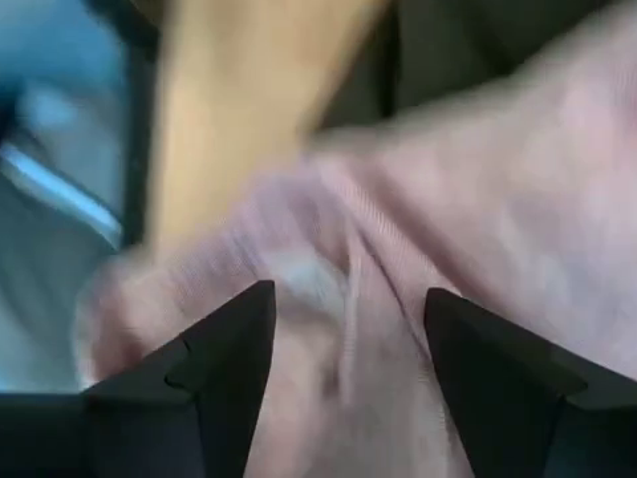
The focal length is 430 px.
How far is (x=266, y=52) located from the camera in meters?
0.223

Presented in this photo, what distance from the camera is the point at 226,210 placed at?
22.4 centimetres

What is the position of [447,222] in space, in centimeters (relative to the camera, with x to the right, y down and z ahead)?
(4.3, -0.5, 14.4)

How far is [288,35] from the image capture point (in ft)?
0.728

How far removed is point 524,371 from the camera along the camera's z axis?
0.213 ft

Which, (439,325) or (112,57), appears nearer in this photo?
(439,325)

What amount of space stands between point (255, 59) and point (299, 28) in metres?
0.027

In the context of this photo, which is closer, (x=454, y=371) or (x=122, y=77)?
(x=454, y=371)

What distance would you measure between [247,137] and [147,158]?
0.180ft

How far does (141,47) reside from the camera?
22.1cm

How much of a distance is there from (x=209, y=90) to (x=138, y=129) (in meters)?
0.044

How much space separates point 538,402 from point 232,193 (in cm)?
18.6

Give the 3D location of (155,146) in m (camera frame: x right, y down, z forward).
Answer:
(-0.086, -0.049, 0.227)

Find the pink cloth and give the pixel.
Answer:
(345,284)

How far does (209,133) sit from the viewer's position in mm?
225

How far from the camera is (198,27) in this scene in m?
0.225

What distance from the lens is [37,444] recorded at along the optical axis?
1.39 inches

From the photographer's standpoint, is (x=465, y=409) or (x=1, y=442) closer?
(x=1, y=442)
